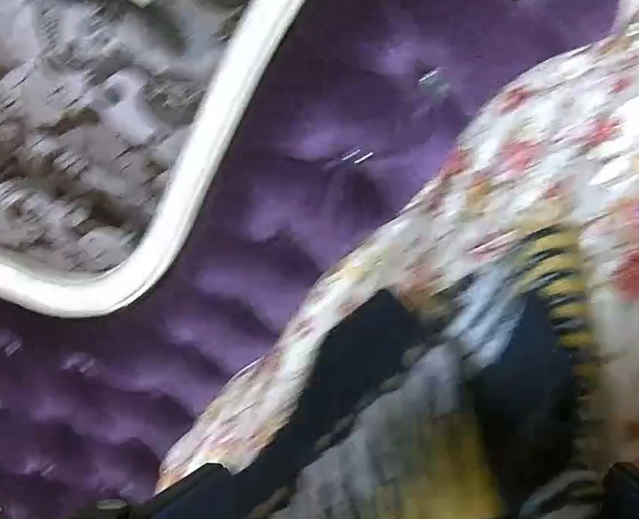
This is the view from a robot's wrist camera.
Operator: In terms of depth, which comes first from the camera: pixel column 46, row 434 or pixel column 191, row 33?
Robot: Pixel column 191, row 33.
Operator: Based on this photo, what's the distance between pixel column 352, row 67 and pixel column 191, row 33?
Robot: Around 147 mm.
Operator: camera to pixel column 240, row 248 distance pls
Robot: Around 502 mm.
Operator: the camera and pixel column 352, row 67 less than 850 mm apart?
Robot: Yes.
